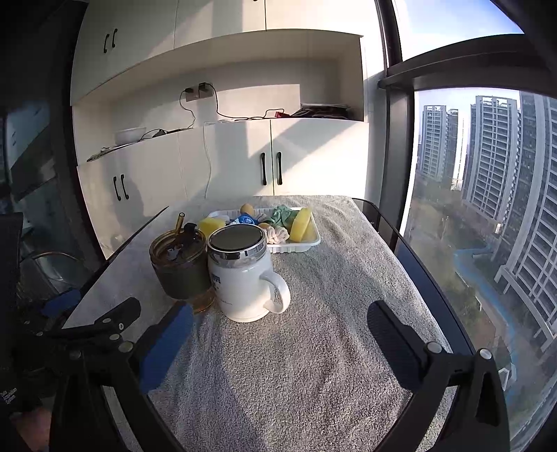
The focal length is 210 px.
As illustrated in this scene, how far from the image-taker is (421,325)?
0.826 ft

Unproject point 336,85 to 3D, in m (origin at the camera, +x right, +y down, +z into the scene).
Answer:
(0.322, -0.881, 0.933)

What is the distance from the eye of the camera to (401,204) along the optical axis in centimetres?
77.6

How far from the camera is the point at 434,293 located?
311mm

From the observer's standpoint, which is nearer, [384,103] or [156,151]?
[384,103]

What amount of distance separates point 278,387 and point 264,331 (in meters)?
0.086

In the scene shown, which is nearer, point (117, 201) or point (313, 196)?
point (313, 196)

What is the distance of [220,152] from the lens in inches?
30.42

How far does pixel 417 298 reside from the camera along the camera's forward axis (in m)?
0.301

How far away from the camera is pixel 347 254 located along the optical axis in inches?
16.91

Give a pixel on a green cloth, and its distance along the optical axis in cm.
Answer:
(284, 214), 48.7 cm

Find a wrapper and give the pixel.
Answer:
(246, 219)

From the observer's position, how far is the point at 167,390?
0.614 feet

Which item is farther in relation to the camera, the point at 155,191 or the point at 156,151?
the point at 155,191

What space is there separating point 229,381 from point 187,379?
0.055m

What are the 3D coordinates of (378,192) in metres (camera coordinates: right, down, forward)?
(0.420, -0.208, 0.815)

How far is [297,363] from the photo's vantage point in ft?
0.756

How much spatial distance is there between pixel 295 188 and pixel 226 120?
63.7 centimetres

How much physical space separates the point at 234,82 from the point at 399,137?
3.004 ft
